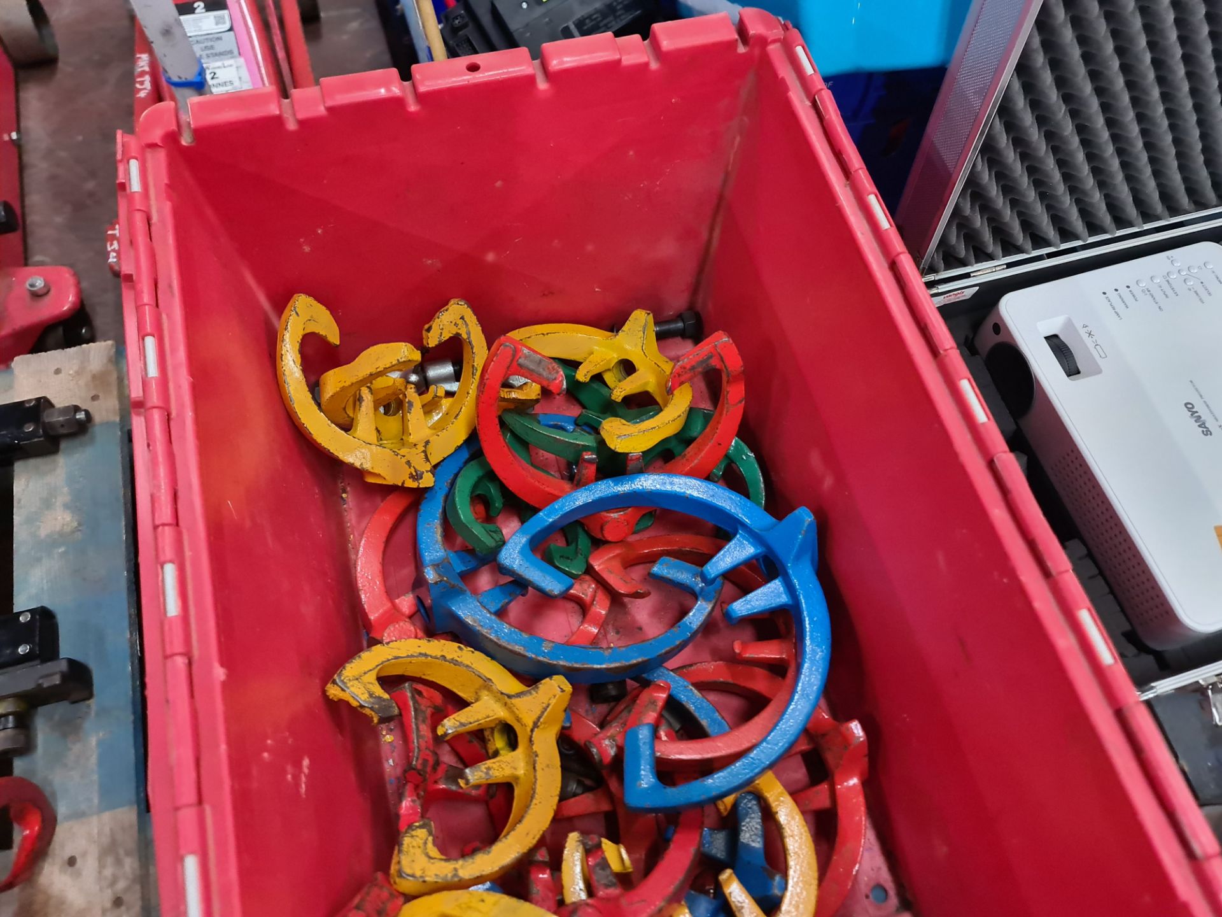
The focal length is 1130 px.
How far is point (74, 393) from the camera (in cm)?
83.1
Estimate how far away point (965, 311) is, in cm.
78.2
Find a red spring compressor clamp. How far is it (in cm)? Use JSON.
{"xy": [588, 462], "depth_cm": 74.2}
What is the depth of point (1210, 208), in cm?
76.6
